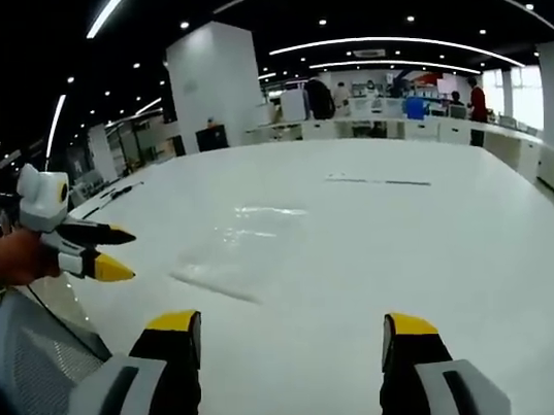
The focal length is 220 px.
Compare the depth of the point at (289, 248) and the point at (303, 304). Which is farther?
Answer:
point at (289, 248)
Which is closest to the camera between the point at (117, 304) and the strip at (378, 180)?
Answer:
point at (117, 304)
Give me the range from the camera to the point at (316, 384). Measure in cm. Number only.
Answer:
14.0
In terms of depth, which comes first from the camera: the point at (224, 143) or the point at (368, 184)?
Answer:
point at (368, 184)
